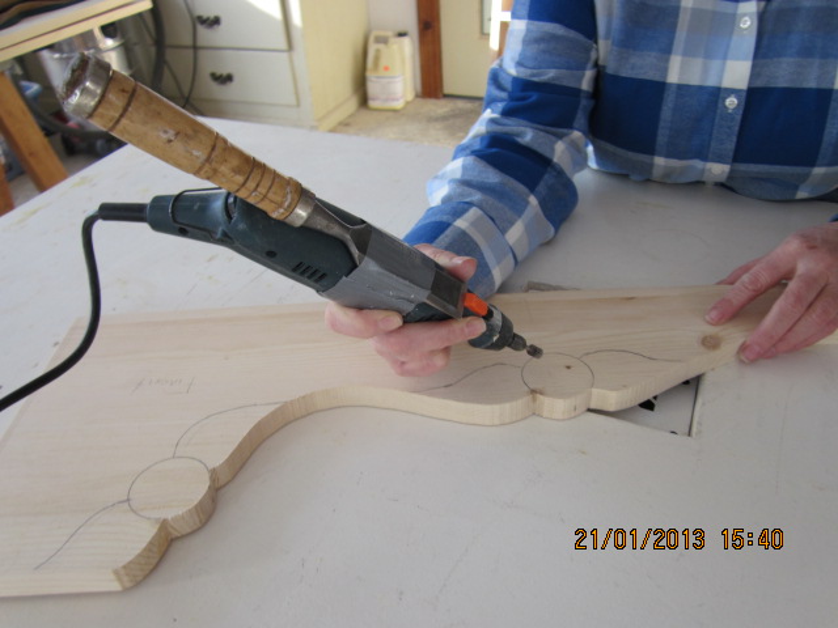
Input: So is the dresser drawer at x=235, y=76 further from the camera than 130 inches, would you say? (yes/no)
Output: no
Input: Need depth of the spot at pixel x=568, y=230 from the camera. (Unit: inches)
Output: Looks like 37.6 inches.
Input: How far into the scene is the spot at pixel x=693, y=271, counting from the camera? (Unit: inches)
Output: It's roughly 34.6 inches from the lens.
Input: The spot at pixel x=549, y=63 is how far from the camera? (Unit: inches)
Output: Looks like 37.7 inches.
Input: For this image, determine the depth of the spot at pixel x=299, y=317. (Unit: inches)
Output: 31.9 inches from the camera.
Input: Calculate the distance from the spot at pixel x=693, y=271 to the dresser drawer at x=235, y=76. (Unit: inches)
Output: Close to 74.1 inches.
